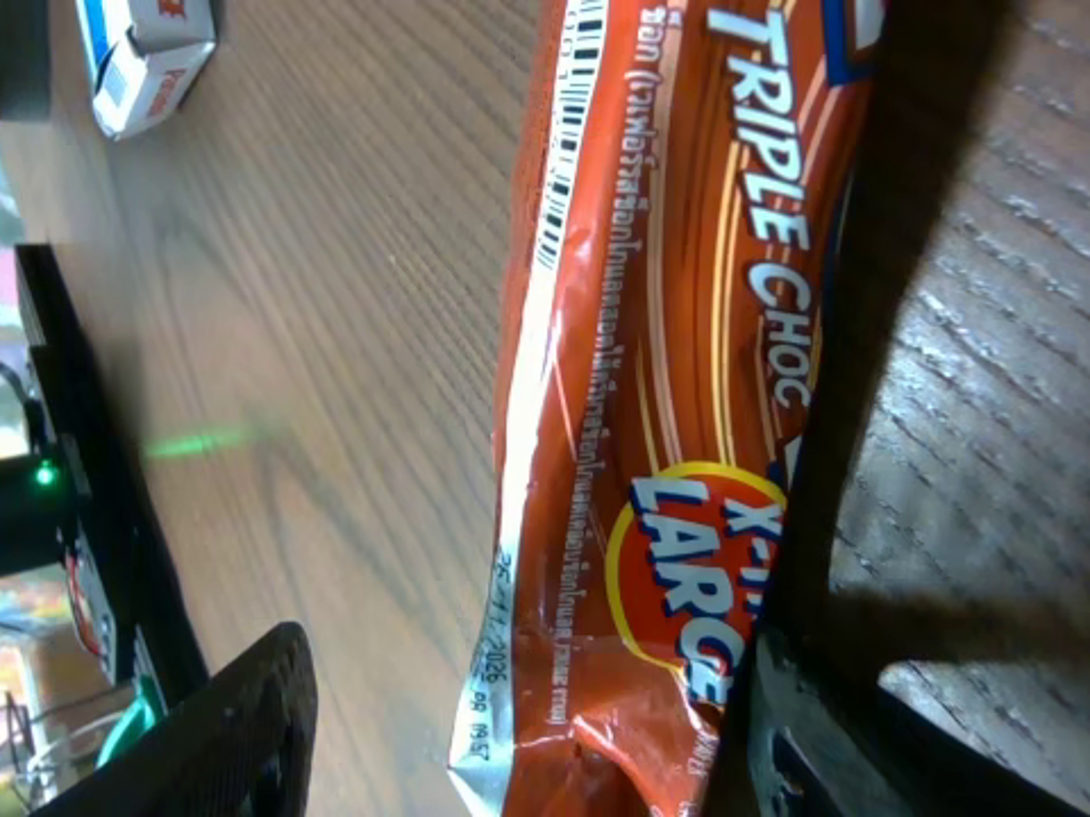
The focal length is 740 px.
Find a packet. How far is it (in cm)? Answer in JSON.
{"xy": [698, 94], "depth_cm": 6.7}
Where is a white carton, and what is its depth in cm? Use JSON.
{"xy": [148, 35], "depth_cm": 19.2}
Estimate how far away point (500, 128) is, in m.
0.115
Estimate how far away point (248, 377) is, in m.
0.227
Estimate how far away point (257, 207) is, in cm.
19.8
